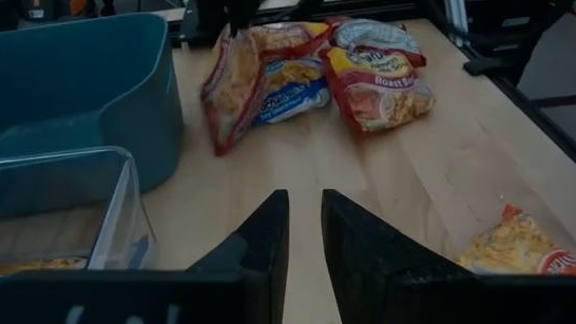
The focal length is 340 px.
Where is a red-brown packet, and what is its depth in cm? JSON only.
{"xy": [232, 88], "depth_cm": 34.5}
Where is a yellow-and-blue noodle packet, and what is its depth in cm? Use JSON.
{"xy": [299, 93], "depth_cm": 38.3}
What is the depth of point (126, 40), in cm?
39.1
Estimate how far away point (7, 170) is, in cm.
26.4
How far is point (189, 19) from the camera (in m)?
0.587
